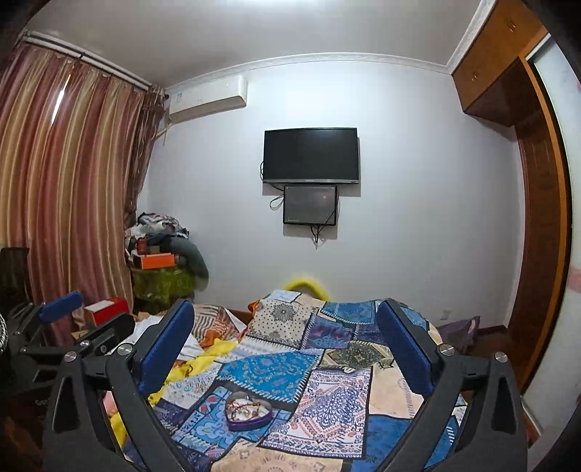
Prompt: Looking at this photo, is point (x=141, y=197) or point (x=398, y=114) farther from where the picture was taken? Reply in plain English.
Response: Depth comparison of point (x=141, y=197) and point (x=398, y=114): the farther is point (x=141, y=197).

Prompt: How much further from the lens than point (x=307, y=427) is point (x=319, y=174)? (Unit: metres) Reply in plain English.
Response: The front-to-back separation from point (x=307, y=427) back to point (x=319, y=174) is 1.27 m.

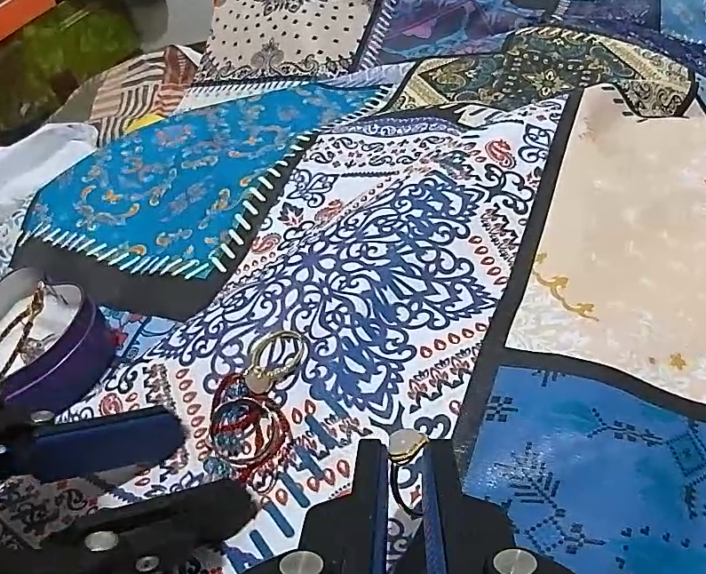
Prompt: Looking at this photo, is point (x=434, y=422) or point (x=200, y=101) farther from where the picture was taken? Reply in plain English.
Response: Depth comparison of point (x=434, y=422) and point (x=200, y=101): the farther is point (x=200, y=101).

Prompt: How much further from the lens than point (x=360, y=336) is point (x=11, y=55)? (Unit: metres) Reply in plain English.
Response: The front-to-back separation from point (x=360, y=336) back to point (x=11, y=55) is 1.10 m.

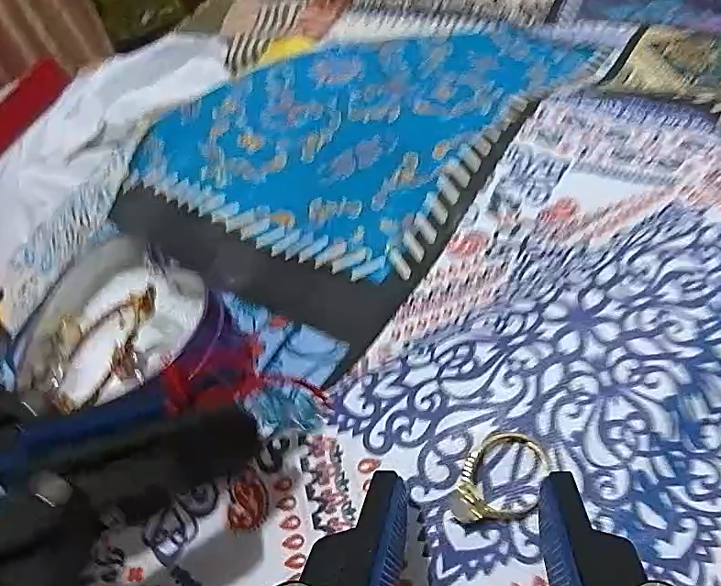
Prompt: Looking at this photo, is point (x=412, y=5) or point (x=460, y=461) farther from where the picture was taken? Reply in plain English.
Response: Depth comparison of point (x=412, y=5) and point (x=460, y=461): the farther is point (x=412, y=5).

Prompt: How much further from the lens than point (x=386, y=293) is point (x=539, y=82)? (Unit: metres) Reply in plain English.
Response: The front-to-back separation from point (x=386, y=293) back to point (x=539, y=82) is 0.08 m.

